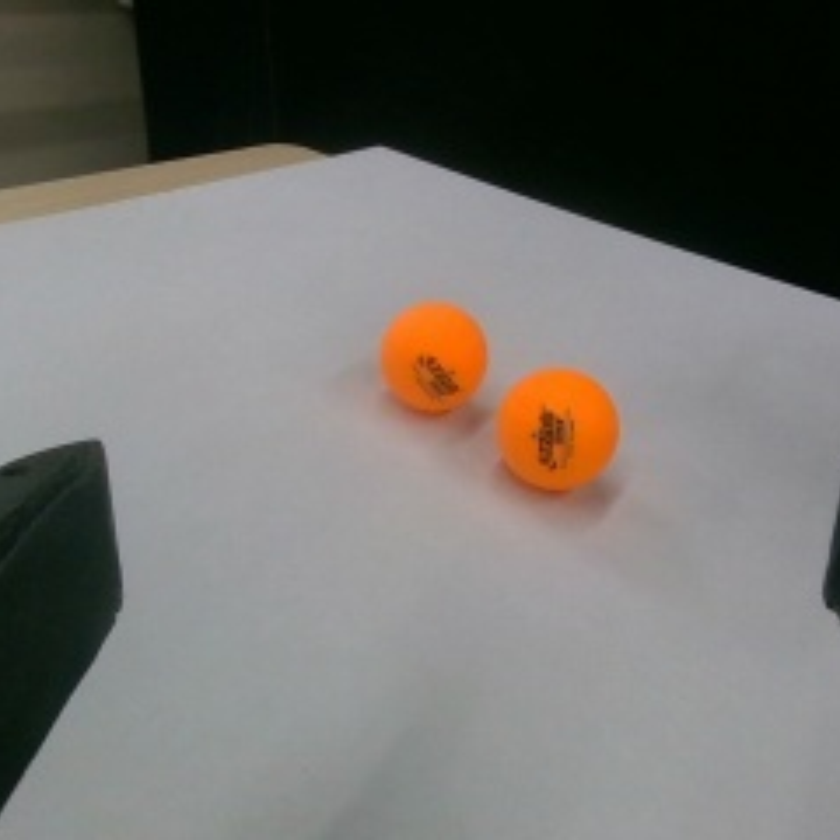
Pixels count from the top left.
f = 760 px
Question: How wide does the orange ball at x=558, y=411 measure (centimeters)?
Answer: 3.7

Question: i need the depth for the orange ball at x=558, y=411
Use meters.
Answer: 0.235

